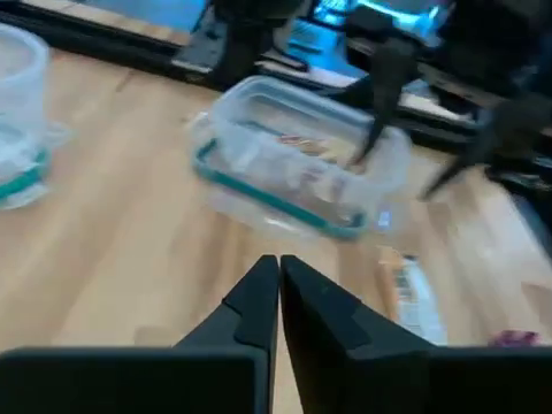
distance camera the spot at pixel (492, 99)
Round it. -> The camera is 0.26 m from the spot at pixel (492, 99).
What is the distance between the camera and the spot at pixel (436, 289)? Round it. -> 0.32 m from the camera.
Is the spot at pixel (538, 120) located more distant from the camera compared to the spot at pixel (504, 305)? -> Nope.
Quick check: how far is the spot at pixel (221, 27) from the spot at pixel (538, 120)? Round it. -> 0.37 m or so.
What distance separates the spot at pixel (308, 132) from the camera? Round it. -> It's about 0.41 m away.
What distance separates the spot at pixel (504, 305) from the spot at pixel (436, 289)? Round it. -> That's roughly 0.06 m.
